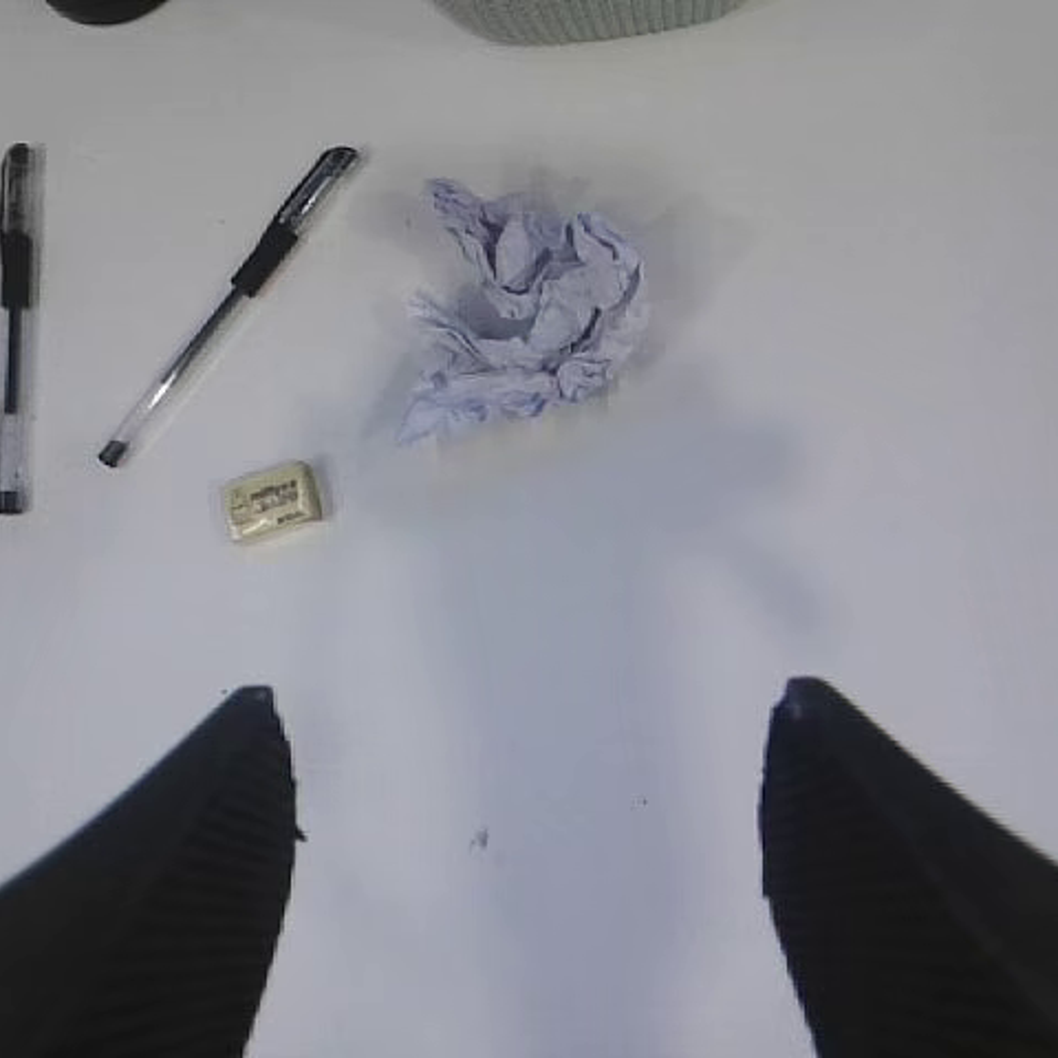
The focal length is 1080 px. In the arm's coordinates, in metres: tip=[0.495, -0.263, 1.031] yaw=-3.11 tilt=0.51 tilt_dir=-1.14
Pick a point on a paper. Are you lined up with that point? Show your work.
Paper: pixel (525, 309)
Where the gripper would land: (661, 593)
Gap right in the image ≈ -0.045 m
Gap up in the image ≈ 0.096 m
Image right, in the arm's axes = (cos(yaw), sin(yaw)) = (cos(-3.11), sin(-3.11)) = (-1.000, -0.032)
Image up, in the arm's axes = (-sin(yaw), cos(yaw)) = (0.032, -1.000)
Move = gap right × image right + gap up × image up = -0.045 × (-1.000, -0.032) + 0.096 × (0.032, -1.000) = (0.048, -0.095) m
Target = tip + move = (0.495, -0.263) + (0.048, -0.095) = (0.543, -0.358) m
Distance to move = √(0.048² + (-0.095)²) = 0.106 m
Lined up (within 0.02 m)? 0.106 ≥ 0.02, so no
